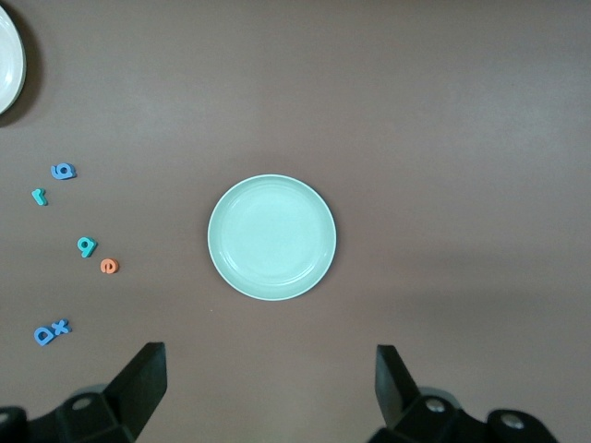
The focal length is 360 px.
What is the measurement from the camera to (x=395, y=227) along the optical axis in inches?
22.34

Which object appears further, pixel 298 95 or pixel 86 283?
pixel 86 283

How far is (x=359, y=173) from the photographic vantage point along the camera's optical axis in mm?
556

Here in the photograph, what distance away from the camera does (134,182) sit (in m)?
0.572

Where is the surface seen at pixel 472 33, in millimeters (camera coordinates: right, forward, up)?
(255, 518, 277)

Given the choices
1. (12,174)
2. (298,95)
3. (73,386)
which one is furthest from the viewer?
(73,386)

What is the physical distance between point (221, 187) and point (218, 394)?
36.4 centimetres

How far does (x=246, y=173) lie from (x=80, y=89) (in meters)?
0.288

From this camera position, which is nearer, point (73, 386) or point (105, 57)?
point (105, 57)

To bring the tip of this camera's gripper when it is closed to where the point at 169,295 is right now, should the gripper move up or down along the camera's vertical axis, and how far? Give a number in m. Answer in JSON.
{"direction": "down", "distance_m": 0.063}

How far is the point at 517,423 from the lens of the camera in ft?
0.307

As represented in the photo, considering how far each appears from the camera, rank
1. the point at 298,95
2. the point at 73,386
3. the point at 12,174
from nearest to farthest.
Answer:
the point at 298,95, the point at 12,174, the point at 73,386

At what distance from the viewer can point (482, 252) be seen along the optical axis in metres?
0.568

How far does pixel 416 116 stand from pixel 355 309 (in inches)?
12.62

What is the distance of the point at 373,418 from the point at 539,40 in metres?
0.657

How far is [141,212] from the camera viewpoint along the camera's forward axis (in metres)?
0.580

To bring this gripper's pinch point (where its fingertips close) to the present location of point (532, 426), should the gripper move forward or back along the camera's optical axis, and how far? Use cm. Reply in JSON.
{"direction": "back", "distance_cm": 7.1}

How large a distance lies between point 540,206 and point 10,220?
85.9 centimetres

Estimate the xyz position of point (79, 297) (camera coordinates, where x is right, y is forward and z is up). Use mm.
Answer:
(-374, 607, -128)

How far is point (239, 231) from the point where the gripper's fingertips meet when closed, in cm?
41.9

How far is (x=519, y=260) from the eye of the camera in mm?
568

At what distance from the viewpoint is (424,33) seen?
20.50 inches

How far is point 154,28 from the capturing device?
533 mm

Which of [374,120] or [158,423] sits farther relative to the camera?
[158,423]

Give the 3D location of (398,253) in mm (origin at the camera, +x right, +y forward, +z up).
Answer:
(161, 574, -49)

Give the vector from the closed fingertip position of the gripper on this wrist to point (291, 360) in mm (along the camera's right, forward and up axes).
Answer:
(0, 446, -176)

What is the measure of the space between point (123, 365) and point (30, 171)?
0.363m
